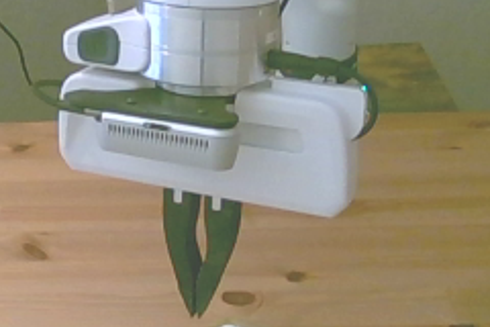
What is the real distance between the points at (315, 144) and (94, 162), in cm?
15.4
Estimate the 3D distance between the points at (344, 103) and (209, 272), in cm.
15.1
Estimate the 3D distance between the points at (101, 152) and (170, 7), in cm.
12.3
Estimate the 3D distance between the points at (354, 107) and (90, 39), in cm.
16.4
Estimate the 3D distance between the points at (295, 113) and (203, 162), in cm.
7.0
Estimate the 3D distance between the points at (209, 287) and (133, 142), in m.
0.113
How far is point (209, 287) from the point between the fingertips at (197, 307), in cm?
3.0
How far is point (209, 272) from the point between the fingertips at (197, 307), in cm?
4.0
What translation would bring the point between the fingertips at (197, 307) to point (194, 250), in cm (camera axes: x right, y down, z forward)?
-0.1, -4.3, -3.0
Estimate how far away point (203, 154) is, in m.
0.507
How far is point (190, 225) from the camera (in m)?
0.537
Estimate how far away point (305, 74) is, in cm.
48.2
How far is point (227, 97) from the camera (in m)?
0.485
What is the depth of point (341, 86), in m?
0.471
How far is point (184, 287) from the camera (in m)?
0.557
